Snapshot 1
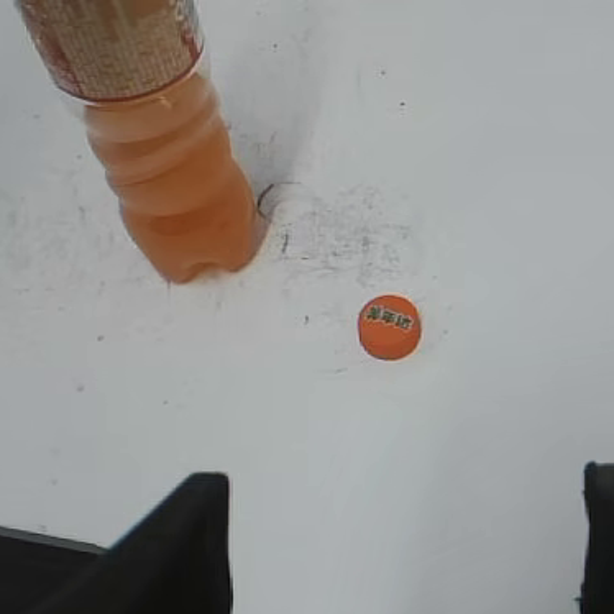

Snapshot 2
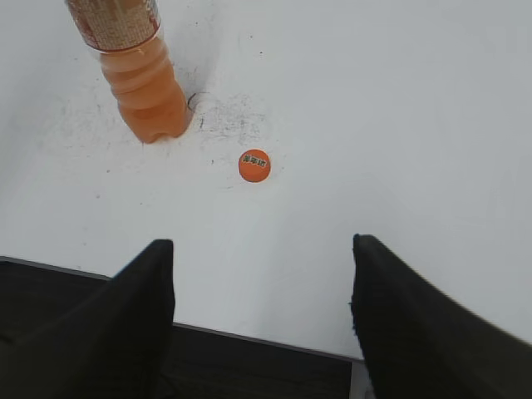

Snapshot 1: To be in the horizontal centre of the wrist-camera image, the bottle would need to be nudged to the right.
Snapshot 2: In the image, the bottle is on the left.
